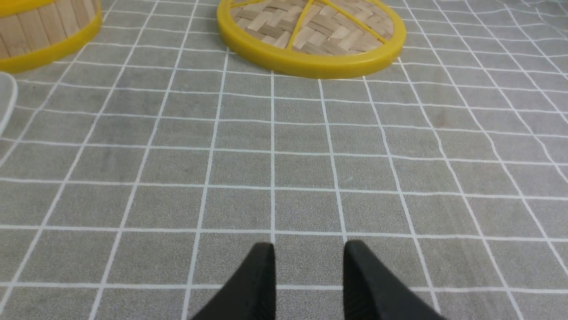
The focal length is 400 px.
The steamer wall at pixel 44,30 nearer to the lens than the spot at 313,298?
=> no
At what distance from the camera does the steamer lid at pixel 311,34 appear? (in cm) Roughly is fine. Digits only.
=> 42
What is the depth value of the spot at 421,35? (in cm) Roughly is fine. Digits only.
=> 50
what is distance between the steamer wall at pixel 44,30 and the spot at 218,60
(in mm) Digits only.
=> 159
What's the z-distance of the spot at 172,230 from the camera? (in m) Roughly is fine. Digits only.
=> 0.26
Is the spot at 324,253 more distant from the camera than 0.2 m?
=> yes
